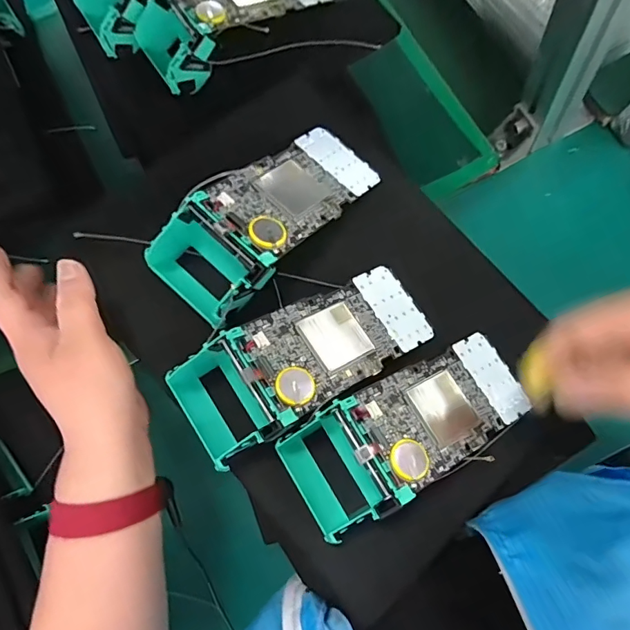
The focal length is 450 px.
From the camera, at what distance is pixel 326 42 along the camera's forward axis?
0.432 m

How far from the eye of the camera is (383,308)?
1.067 feet

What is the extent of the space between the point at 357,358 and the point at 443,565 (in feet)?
0.452

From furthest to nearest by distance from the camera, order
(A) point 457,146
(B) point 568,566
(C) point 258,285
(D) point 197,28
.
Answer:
1. (A) point 457,146
2. (D) point 197,28
3. (C) point 258,285
4. (B) point 568,566

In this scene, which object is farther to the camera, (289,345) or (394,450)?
(289,345)

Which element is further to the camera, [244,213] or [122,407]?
[244,213]

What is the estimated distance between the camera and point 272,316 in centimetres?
29.8

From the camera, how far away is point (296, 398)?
271mm

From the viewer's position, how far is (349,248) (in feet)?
1.127

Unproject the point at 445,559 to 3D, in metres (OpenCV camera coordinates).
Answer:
(0.080, 0.150, 0.256)

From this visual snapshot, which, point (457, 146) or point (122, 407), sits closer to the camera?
point (122, 407)

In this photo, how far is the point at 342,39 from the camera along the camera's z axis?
0.435m

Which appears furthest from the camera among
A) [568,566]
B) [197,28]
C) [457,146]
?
[457,146]

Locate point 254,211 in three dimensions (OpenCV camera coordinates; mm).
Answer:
(-40, -68, 318)

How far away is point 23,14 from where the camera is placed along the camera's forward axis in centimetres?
63.1

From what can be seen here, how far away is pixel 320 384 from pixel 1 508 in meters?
0.321

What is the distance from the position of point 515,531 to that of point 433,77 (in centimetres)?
47.5

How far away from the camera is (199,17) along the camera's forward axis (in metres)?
0.412

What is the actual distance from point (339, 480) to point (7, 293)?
0.243 m

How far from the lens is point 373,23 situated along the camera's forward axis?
44.5 cm

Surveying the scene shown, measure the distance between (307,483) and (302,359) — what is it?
0.079 metres

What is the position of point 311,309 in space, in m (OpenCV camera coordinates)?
(-0.001, -0.002, 0.308)

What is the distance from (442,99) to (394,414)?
15.44 inches
